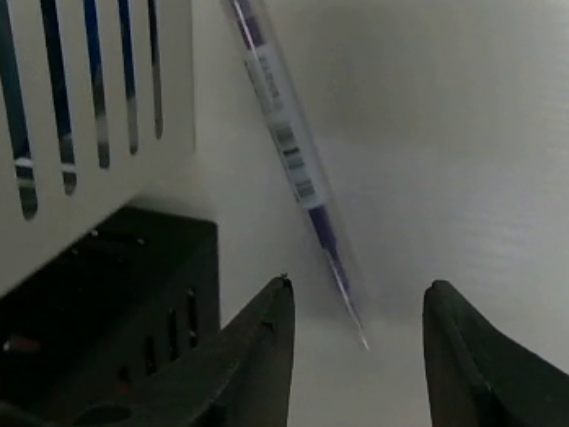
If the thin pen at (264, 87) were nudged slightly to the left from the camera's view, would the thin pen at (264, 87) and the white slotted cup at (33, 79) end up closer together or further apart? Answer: Closer together
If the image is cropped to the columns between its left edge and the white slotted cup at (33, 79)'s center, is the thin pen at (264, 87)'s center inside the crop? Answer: No
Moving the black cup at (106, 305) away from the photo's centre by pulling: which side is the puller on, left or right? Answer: Left
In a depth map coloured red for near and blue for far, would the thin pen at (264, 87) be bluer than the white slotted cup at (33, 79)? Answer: Yes
